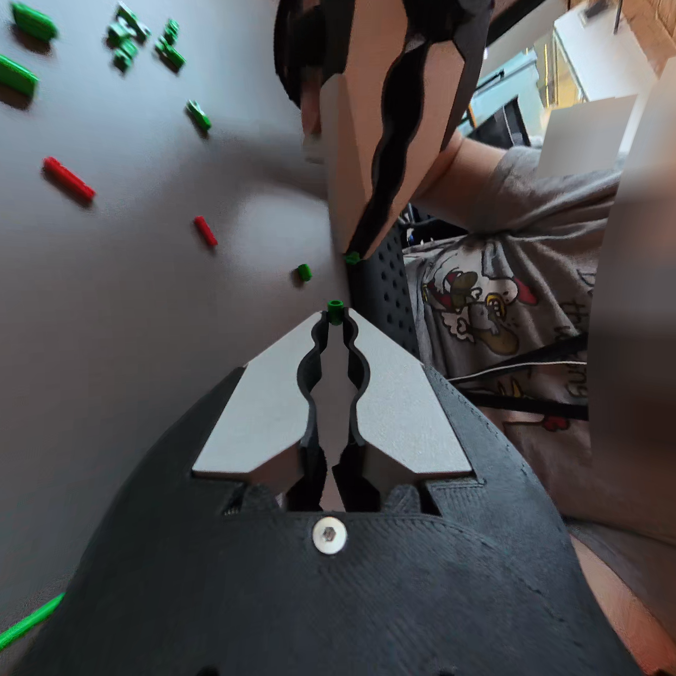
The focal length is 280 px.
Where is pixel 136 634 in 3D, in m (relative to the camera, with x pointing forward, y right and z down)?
(0.040, -0.028, 0.042)

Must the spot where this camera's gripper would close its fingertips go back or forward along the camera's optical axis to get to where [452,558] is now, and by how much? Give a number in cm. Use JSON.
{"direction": "back", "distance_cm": 10.6}

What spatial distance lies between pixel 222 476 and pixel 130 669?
30 mm

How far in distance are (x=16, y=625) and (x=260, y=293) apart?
0.142 metres

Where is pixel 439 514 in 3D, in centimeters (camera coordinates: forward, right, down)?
(5.7, 2.0, 3.5)

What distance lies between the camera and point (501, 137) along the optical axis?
1.435 m

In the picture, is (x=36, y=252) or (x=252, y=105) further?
(x=252, y=105)

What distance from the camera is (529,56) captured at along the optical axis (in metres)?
4.511

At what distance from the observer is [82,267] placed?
10.4 cm

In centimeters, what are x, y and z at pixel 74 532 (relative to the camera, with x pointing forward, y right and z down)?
(8.6, -8.0, 5.9)

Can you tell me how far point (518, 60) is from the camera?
4.553 metres

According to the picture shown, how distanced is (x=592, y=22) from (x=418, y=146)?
7.622m

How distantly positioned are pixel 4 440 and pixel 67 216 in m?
0.077

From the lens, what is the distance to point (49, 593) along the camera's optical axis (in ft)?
0.261

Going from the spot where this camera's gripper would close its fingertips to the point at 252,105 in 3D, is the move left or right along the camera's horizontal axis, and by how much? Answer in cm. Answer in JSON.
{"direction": "left", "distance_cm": 6.1}

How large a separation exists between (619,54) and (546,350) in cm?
707.7

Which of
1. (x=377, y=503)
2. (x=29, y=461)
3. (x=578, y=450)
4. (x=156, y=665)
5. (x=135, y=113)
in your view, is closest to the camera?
(x=156, y=665)

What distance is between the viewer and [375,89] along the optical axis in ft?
0.364

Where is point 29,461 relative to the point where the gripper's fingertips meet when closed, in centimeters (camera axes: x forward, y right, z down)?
(-7.0, -8.9, 5.0)

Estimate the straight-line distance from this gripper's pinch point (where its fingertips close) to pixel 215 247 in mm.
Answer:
73

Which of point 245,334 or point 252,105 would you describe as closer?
point 245,334

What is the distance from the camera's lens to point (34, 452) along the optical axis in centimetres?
8.4

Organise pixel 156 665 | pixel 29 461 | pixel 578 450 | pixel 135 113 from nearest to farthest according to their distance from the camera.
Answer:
pixel 156 665, pixel 29 461, pixel 135 113, pixel 578 450

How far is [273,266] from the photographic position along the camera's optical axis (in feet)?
0.600

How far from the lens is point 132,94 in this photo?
13.5 centimetres

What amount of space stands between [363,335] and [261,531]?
0.074m

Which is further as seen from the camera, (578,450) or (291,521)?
(578,450)
